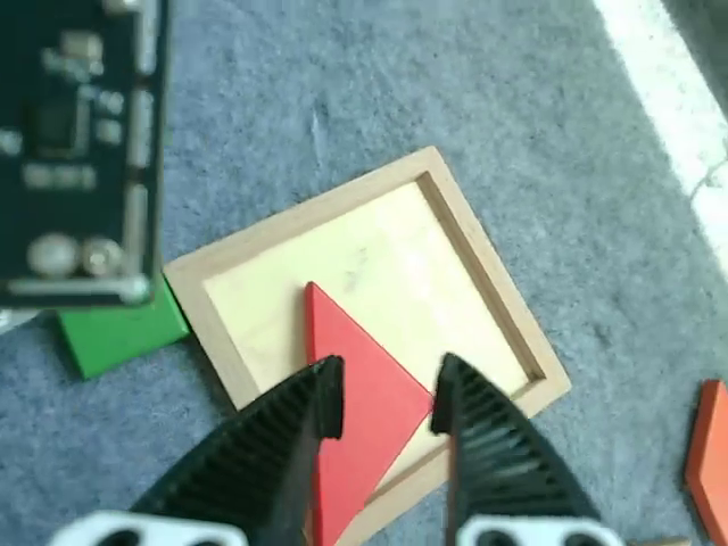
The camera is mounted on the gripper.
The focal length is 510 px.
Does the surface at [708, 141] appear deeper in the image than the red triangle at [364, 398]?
yes
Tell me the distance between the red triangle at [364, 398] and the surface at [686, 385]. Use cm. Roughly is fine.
16 cm
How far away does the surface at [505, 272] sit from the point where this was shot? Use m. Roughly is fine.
0.22 m
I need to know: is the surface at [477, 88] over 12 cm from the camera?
yes
